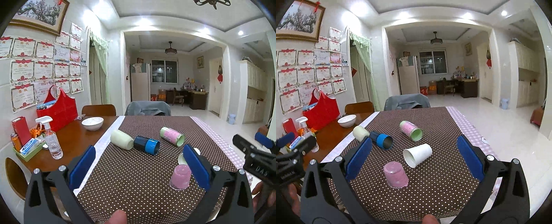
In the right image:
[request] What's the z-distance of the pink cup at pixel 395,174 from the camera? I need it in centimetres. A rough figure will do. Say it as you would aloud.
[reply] Twenty-four centimetres.
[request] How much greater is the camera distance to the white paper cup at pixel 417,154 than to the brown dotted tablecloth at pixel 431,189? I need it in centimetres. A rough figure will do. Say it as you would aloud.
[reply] Nine centimetres.
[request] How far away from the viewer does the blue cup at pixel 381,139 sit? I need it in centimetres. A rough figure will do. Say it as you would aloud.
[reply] Forty-three centimetres.
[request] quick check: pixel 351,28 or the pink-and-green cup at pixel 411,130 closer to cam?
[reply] The pink-and-green cup at pixel 411,130.
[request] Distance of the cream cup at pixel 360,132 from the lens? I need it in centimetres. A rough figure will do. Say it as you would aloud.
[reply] Forty-eight centimetres.
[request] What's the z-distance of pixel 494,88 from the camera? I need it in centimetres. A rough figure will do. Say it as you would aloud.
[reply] Two hundred sixty-four centimetres.
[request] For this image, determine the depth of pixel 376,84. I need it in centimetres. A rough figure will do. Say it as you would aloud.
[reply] Two hundred fifty-two centimetres.
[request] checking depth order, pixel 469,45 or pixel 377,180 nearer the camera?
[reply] Pixel 377,180.
